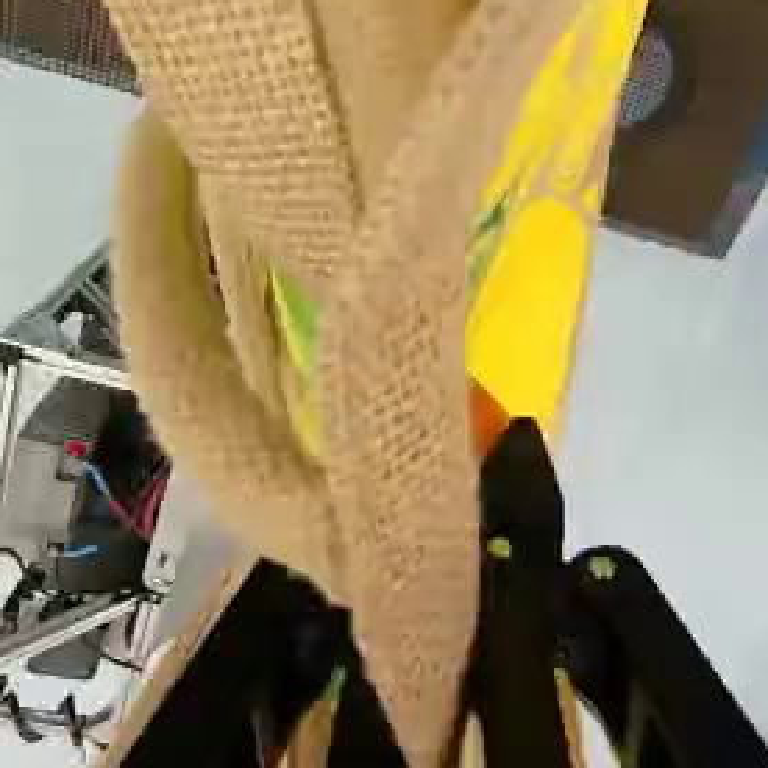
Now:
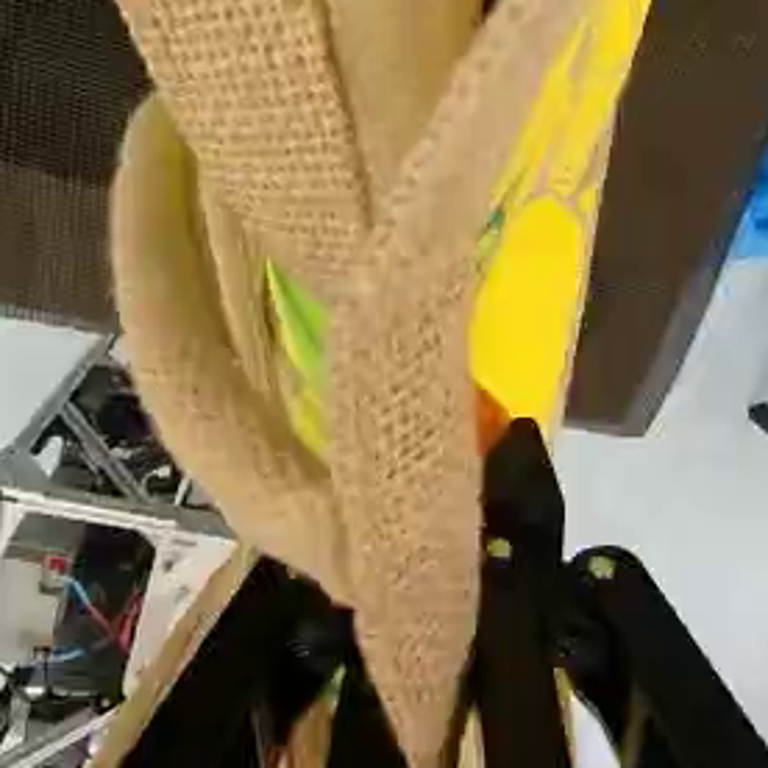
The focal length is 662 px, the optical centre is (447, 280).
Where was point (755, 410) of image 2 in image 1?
out of view
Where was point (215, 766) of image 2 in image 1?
on the gripper
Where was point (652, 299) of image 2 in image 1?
[745, 86]
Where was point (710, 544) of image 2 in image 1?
[736, 482]
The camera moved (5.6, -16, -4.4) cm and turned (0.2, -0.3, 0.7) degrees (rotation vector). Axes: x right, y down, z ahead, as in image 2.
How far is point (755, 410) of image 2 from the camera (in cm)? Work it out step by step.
In image 1: out of view, so can't triangulate
Depth by eye ≈ 140.3 cm
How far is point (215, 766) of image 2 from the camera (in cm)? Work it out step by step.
In image 1: it moves with the camera, so can't triangulate
Depth by eye ≈ 9.2 cm
